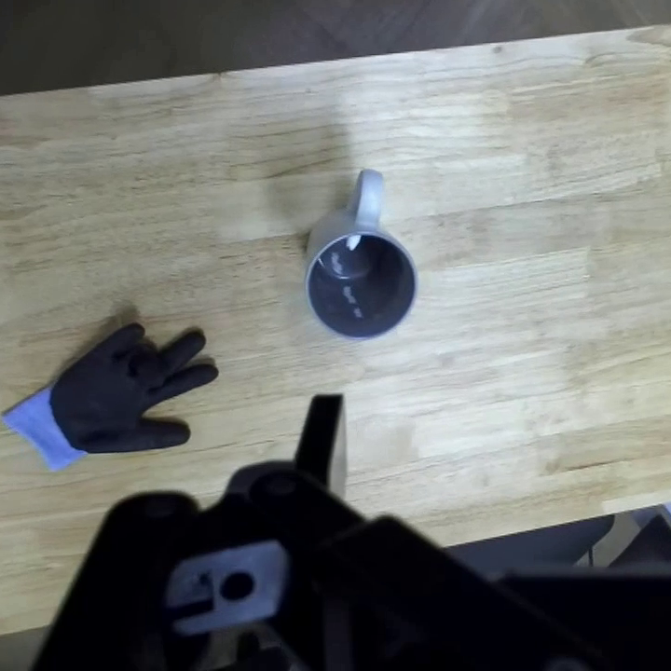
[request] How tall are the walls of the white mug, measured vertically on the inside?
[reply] About 0.119 m.
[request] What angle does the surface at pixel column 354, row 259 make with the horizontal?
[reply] About 11°.
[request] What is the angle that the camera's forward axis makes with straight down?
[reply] About 22°.
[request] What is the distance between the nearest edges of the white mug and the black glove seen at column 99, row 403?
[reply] About 0.114 m.
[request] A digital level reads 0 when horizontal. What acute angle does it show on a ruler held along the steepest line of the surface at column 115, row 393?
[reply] About 5°.
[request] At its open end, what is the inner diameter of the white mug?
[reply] About 0.077 m.
